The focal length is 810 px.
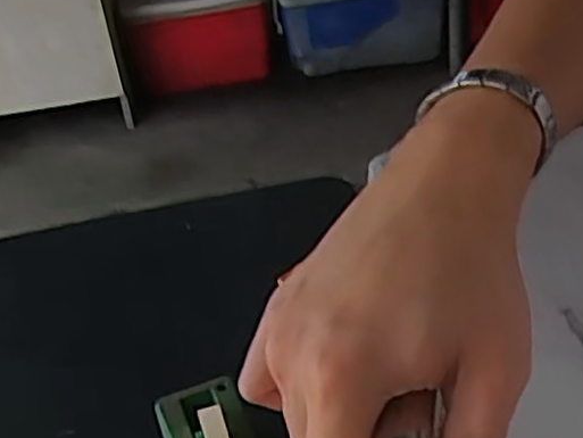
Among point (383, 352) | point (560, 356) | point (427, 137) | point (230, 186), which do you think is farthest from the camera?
point (230, 186)

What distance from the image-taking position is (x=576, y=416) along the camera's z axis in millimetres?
808

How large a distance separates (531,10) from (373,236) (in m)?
0.12

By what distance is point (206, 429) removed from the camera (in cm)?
69.9

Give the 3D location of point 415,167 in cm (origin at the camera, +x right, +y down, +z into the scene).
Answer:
(4.3, -1.8, 27.7)

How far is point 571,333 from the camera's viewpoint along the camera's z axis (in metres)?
0.91

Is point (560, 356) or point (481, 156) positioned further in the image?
point (560, 356)

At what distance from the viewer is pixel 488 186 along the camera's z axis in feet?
0.86

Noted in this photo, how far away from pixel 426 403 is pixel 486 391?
0.063 feet

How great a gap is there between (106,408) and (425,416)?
697 mm

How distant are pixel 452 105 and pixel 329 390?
0.374 ft

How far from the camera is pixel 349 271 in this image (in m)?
0.26

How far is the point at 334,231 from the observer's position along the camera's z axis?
28.8 cm

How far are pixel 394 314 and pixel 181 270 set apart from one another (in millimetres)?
946

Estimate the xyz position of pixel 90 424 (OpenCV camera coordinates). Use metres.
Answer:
(-0.211, 0.217, 0.869)

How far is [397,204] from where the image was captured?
0.27 metres

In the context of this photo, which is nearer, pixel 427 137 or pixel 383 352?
pixel 383 352

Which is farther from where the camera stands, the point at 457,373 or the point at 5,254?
the point at 5,254

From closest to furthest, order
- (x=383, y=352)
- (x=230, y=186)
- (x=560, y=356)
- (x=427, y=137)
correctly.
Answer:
(x=383, y=352) < (x=427, y=137) < (x=560, y=356) < (x=230, y=186)

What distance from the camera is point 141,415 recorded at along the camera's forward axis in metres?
0.87

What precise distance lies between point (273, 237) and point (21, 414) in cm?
43.7

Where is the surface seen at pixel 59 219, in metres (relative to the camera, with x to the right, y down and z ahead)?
(-0.777, 0.000, 2.785)

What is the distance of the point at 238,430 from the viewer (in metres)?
0.72
